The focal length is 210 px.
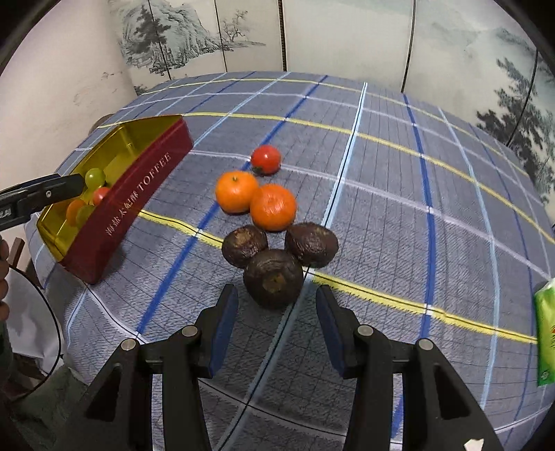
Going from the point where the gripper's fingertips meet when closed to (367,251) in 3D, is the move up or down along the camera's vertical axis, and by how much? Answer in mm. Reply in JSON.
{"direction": "up", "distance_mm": 23}

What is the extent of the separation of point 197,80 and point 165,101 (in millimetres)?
161

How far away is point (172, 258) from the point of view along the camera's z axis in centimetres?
17.2

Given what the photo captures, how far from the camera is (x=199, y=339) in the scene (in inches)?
2.80

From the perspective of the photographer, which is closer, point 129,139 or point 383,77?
point 129,139

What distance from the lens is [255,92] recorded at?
1.210 ft

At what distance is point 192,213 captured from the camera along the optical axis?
7.75 inches

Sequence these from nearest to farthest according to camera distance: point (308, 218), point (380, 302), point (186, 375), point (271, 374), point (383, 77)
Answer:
point (186, 375)
point (271, 374)
point (380, 302)
point (308, 218)
point (383, 77)

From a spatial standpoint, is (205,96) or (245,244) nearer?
(245,244)

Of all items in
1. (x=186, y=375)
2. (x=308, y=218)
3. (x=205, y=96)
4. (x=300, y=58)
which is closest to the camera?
(x=186, y=375)

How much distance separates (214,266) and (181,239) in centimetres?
4.6

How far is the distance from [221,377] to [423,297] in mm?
165

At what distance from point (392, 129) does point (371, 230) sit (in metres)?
0.22

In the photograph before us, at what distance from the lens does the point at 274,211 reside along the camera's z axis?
0.531 ft

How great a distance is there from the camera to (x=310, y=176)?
0.21 meters

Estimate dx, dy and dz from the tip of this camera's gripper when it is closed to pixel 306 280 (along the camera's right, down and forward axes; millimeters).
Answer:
(21, -3, 27)

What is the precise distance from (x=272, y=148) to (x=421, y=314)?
0.21 meters

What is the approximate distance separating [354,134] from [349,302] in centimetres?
22.8

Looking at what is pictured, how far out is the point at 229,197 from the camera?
0.17 metres

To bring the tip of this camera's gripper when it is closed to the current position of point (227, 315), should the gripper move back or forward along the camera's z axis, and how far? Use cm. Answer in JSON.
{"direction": "back", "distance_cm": 3.9}

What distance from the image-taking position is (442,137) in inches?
10.60

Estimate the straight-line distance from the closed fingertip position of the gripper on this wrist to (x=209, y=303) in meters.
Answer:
0.06

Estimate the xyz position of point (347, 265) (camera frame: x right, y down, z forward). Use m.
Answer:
(0.056, 0.024, 0.159)

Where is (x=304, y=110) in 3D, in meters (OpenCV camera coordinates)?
(0.045, -0.205, 0.304)

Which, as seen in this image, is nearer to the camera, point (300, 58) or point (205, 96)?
point (205, 96)

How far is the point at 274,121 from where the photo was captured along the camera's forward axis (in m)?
0.29

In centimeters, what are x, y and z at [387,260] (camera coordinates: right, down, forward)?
(9.2, 2.0, 15.8)
